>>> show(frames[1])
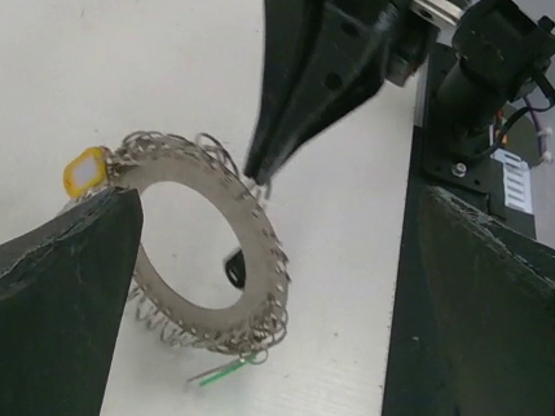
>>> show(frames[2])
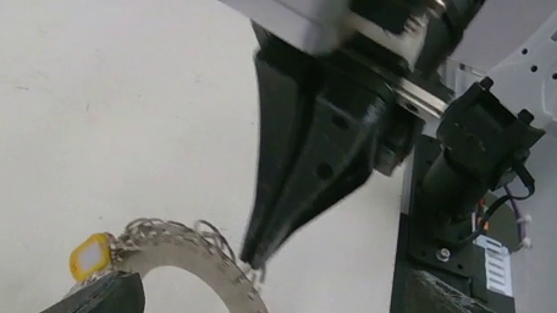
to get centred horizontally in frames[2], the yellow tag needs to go right.
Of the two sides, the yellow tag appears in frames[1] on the left.
